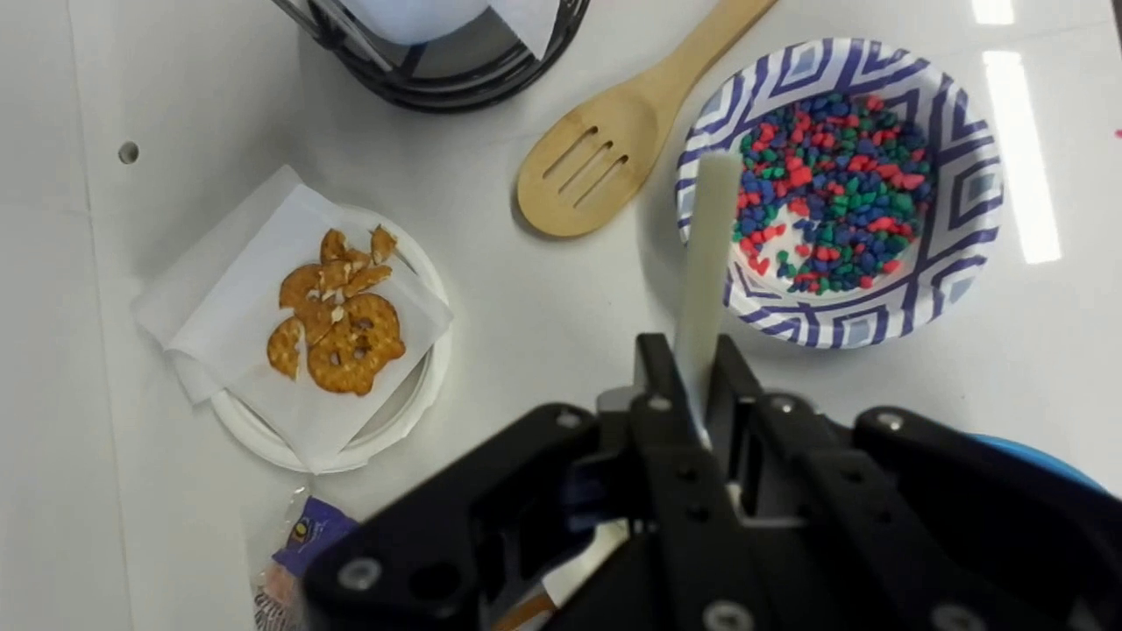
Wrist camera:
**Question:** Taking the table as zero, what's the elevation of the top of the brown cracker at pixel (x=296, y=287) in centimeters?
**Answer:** 1.7cm

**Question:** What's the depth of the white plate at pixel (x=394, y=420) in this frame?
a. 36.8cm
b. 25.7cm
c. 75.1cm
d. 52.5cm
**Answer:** a. 36.8cm

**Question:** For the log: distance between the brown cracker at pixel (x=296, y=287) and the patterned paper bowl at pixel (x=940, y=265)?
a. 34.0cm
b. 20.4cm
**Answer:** a. 34.0cm

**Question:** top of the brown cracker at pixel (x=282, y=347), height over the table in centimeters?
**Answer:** 1.5cm

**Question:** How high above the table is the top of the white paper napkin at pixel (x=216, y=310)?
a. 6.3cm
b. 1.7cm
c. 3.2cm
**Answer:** c. 3.2cm

